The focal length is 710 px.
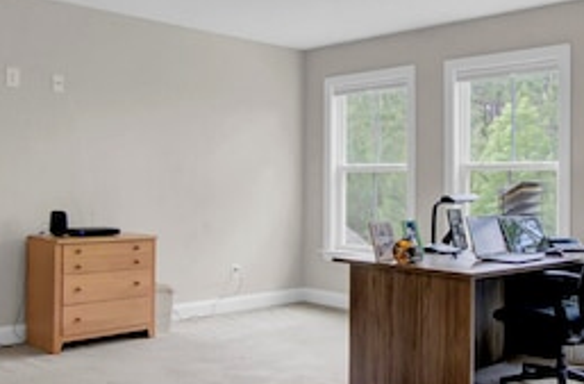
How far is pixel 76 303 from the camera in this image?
479cm

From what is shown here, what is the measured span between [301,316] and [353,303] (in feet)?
7.75

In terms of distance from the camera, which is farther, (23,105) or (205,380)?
(23,105)

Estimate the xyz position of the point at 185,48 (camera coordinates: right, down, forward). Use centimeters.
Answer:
(-87, -118, 591)

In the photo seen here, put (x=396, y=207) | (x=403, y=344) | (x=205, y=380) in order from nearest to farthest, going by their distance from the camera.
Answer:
(x=403, y=344) → (x=205, y=380) → (x=396, y=207)

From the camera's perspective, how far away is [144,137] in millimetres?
5666

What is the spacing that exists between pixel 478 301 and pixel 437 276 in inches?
41.2

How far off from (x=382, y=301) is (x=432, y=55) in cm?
275

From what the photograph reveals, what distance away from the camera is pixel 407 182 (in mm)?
5878

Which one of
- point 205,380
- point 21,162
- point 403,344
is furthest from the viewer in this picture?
point 21,162

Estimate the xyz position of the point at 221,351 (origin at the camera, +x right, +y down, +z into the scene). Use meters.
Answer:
(-0.47, 1.08, 4.84)

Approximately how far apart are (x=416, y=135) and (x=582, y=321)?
8.50 ft

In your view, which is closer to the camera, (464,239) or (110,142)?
(464,239)

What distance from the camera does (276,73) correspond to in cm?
658

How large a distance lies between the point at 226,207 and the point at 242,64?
1278 millimetres

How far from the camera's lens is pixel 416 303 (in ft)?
11.2

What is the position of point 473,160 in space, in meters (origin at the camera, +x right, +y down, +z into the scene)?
(1.43, -0.25, 5.49)

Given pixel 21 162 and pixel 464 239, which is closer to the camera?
pixel 464 239

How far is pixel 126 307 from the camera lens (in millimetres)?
5050

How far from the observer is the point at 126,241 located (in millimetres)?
5017

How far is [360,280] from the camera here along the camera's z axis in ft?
12.2

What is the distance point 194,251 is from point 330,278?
134cm

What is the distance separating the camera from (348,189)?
6.51 meters
